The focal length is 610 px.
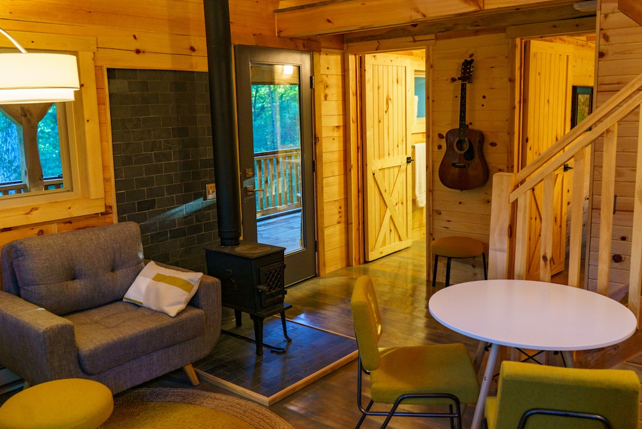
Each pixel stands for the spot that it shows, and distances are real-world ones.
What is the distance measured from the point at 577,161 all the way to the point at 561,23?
7.00 ft

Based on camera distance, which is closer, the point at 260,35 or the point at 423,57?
the point at 260,35

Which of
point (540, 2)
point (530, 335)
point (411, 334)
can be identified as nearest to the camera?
point (530, 335)

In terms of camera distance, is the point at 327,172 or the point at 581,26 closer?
the point at 581,26

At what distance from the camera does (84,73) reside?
3621 millimetres

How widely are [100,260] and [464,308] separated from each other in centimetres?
212

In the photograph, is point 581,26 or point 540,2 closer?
point 540,2

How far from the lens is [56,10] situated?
11.6 ft

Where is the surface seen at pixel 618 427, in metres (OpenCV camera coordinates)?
(0.86, 0.62, 1.75)

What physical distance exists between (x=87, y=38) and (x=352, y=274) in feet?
9.76

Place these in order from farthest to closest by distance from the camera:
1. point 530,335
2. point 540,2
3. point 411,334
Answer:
point 411,334
point 540,2
point 530,335

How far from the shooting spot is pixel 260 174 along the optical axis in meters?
4.83

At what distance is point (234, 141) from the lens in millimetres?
3990

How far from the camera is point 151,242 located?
407 cm

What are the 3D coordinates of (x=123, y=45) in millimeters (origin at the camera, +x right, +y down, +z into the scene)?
(-1242, -1064, 3845)

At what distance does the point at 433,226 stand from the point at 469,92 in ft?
3.78

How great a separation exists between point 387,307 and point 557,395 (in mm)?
2905

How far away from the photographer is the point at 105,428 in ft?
9.89

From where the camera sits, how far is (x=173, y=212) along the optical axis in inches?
165

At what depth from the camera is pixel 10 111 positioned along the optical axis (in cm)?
351

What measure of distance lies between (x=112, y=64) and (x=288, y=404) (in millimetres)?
2300

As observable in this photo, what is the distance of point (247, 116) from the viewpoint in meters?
4.62

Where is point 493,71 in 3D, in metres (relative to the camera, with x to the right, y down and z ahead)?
(1.31, -1.09, 4.59)
